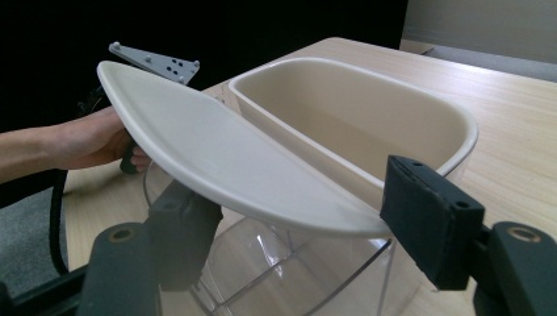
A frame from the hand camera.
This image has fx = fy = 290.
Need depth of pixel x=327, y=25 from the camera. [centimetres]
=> Roughly 118.9 cm from the viewpoint.
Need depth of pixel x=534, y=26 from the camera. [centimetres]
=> Roughly 128.2 cm from the viewpoint.
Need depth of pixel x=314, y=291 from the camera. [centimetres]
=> Roughly 22.1 cm from the viewpoint.
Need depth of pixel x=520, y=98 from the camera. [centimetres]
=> Roughly 37.7 cm from the viewpoint.
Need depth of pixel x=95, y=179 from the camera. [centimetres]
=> Roughly 38.9 cm from the viewpoint.
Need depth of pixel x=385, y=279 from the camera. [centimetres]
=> Roughly 13.3 cm from the viewpoint.
